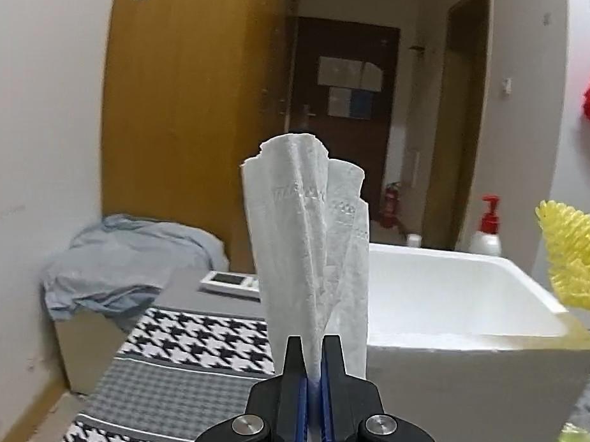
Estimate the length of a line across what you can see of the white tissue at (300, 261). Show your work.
True size ≈ 3.4 cm
Edge pixels: (255, 266), (367, 254)
Size in pixels = sqrt((367 - 255)^2 + (266 - 254)^2) = 113 px
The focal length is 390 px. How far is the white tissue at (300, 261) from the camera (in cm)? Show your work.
Depth = focal length * true size / size in pixels = 390 * 3.4 / 113 = 11.7 cm
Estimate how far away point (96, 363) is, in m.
1.173
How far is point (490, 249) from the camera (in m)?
0.501
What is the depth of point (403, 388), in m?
0.205
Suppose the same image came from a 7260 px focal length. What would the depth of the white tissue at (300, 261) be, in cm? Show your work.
Depth = focal length * true size / size in pixels = 7260 * 3.4 / 113 = 218.4 cm
